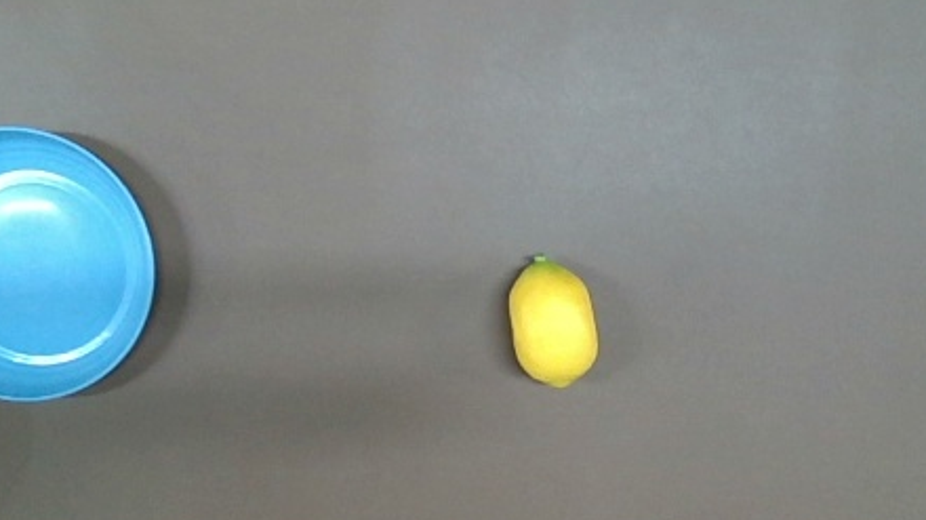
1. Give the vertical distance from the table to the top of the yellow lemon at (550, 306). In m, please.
0.05 metres
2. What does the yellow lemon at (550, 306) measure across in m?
0.06 metres
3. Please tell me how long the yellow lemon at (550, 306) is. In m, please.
0.09 metres
